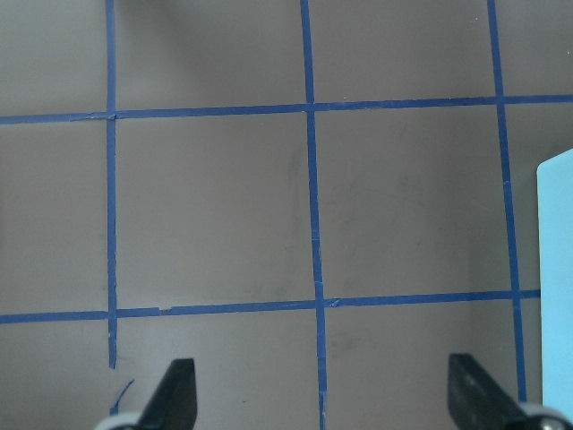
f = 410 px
The spot at pixel (164,24) appears at a camera distance of fifty-two centimetres.
The spot at pixel (535,181) lies at roughly fifty-one centimetres from the camera.
The spot at pixel (449,233) has a depth from the camera of fifty-one centimetres.
The spot at pixel (449,233) and the spot at pixel (164,24) are forty-four centimetres apart.
